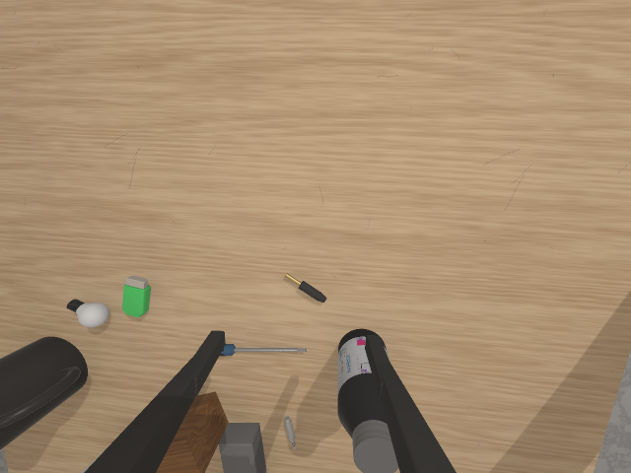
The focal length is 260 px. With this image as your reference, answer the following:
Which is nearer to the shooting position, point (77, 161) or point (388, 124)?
point (388, 124)

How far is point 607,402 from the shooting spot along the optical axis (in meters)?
0.26

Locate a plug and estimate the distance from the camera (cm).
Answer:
(308,289), 25.7 cm

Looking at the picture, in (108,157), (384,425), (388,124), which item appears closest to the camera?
(384,425)

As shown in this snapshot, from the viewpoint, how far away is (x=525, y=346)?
257 mm

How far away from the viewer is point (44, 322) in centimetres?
30.4

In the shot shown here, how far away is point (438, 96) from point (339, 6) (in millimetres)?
114

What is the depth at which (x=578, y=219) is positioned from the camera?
232mm

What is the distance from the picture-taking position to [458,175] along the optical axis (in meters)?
0.23

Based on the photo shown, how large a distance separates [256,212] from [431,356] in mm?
233

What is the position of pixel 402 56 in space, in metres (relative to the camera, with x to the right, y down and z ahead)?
(0.075, -0.155, 0.222)

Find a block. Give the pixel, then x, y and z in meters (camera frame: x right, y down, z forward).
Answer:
[196, 437], at (-0.117, 0.198, 0.254)

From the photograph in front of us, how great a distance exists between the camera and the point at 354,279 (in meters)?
0.26

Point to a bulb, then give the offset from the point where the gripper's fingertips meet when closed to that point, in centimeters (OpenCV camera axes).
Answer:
[90, 312], offset (-22.4, 1.9, 11.9)

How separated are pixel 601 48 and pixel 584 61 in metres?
0.01

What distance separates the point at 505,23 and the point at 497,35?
0.41 inches

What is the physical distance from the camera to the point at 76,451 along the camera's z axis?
335 millimetres

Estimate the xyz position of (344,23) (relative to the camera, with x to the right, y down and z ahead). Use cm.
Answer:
(2.5, -18.4, 22.1)

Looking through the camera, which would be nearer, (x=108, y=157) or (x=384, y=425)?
(x=384, y=425)

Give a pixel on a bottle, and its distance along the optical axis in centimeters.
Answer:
(363,407), 18.2 centimeters

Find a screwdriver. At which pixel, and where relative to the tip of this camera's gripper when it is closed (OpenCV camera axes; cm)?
(233, 350), offset (-7.7, 6.2, 12.6)

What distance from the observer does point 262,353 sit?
0.28 metres
